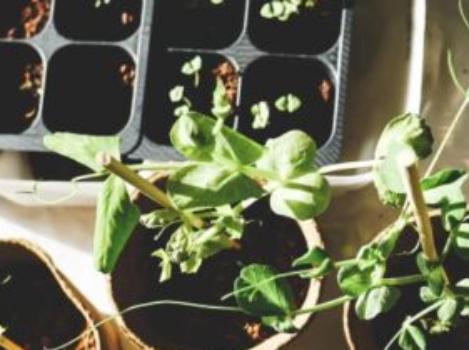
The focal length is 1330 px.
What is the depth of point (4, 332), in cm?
51.6
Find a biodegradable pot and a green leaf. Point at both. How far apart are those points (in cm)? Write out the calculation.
Biodegradable pot: at (34, 330), depth: about 52.8 cm
Green leaf: at (112, 224), depth: about 41.3 cm
Gap across the image: about 6.5 cm
Depth gap = 52.8 - 41.3 = 11.5 cm
Distance = sqrt(gap across the image^2 + depth gap^2) = sqrt(6.5^2 + 11.5^2) = 13.2 cm
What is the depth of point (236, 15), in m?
0.544
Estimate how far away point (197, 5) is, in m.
0.544
